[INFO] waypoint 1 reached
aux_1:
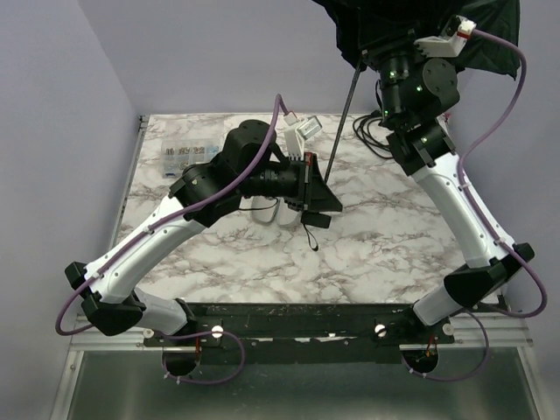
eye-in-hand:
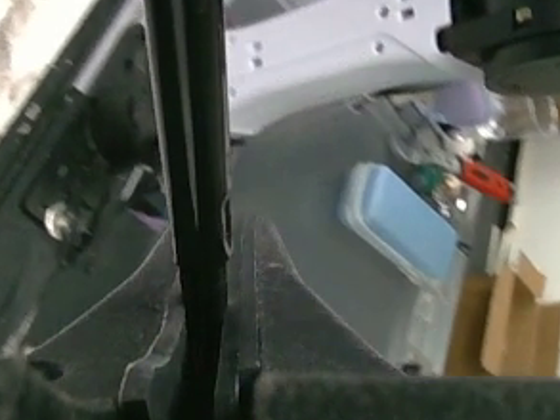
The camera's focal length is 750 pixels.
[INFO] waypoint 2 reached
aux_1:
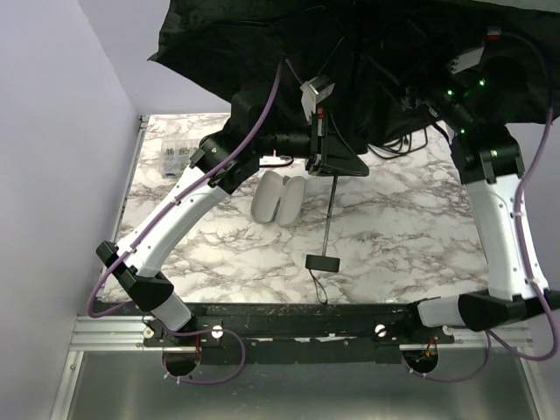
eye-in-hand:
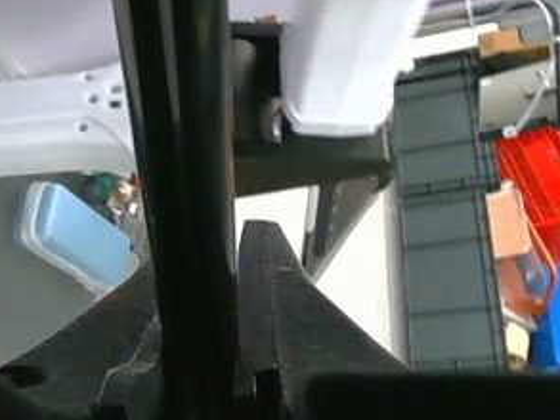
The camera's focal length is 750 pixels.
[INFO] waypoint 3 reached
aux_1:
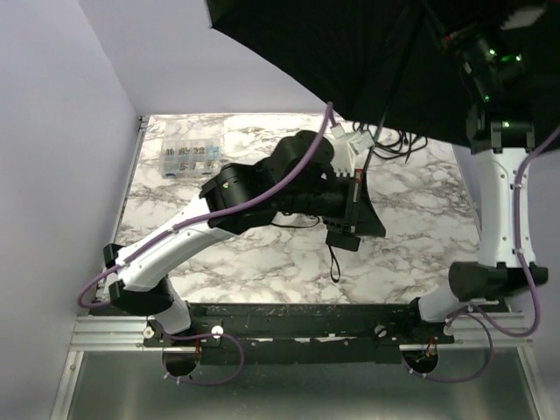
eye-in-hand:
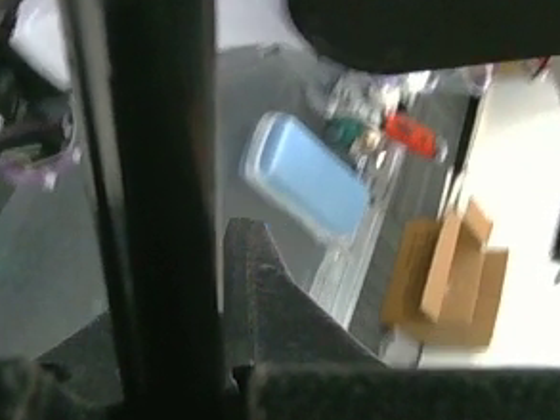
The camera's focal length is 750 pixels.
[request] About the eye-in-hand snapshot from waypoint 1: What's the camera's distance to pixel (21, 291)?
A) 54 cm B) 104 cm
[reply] A
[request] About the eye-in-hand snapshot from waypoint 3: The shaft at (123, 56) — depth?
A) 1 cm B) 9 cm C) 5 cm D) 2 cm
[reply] C
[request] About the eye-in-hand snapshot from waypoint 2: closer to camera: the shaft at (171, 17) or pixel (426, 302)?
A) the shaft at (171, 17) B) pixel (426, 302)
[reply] A
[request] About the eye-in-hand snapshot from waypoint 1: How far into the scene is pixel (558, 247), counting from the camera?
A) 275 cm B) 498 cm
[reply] A
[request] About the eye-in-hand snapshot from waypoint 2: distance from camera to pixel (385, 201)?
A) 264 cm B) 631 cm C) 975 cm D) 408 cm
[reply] A
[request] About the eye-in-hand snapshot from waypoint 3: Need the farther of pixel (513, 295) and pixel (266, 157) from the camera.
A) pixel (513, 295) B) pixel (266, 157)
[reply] A
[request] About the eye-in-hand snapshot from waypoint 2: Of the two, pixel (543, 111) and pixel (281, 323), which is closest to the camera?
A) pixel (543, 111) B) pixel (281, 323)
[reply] B
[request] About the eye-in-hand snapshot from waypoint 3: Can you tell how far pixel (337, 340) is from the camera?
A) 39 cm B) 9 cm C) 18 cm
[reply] B
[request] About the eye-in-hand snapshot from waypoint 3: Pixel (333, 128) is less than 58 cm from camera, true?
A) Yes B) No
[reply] B
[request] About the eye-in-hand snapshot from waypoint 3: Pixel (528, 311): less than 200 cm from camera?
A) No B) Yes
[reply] A
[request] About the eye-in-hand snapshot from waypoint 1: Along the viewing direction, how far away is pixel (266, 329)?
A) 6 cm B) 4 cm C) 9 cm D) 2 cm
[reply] C
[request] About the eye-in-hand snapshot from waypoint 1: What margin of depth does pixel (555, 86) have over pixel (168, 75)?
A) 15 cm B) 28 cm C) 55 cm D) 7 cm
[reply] B
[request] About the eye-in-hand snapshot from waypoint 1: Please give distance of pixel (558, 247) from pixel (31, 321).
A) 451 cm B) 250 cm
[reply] B
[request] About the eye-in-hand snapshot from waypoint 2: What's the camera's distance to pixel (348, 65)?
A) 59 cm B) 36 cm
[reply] B
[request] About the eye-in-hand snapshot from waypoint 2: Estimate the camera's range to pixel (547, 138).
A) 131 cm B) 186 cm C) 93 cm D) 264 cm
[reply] D
